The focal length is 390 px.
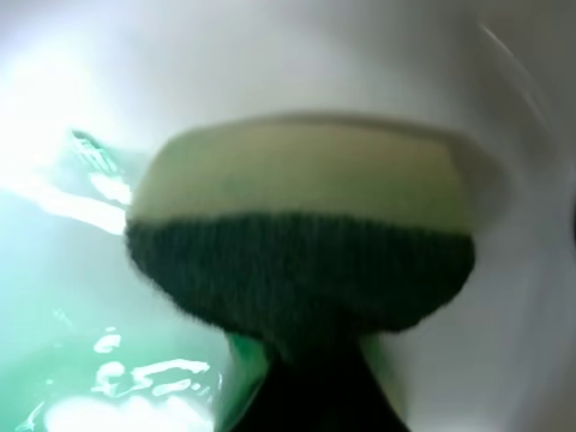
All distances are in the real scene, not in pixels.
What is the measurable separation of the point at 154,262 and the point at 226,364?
0.03m

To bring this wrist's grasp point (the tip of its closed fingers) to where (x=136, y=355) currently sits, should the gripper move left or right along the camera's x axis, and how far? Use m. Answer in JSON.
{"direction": "left", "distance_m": 0.043}

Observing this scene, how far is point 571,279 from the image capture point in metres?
0.10

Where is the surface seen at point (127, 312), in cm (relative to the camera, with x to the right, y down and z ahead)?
(-3.5, 2.1, 8.9)

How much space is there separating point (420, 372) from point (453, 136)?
0.06 m

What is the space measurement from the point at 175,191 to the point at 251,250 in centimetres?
1.9

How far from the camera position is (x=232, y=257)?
0.267ft

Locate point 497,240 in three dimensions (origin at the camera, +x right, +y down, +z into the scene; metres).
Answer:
(0.052, 0.006, 0.092)

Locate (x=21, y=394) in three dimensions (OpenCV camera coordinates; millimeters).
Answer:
(-60, 40, 93)

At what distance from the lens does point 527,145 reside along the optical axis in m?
0.09

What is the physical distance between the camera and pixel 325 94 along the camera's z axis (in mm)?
78

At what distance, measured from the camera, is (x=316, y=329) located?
8.3 cm

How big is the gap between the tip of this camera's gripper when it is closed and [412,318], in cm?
2.5

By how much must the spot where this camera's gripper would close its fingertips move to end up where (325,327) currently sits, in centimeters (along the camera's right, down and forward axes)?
(0.1, -1.0, -1.1)

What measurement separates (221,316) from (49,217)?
39 mm

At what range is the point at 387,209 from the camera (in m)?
0.09

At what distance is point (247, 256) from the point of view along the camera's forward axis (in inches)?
3.19

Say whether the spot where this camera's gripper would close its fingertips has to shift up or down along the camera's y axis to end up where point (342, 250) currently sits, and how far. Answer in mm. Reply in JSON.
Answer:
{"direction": "up", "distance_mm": 27}

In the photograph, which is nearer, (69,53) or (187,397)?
(69,53)

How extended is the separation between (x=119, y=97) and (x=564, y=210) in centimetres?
10.2

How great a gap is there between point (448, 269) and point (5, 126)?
96 mm

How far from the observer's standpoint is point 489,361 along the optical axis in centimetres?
10.2

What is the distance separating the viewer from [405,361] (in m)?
0.10

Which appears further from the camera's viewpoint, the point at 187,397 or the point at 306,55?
the point at 187,397
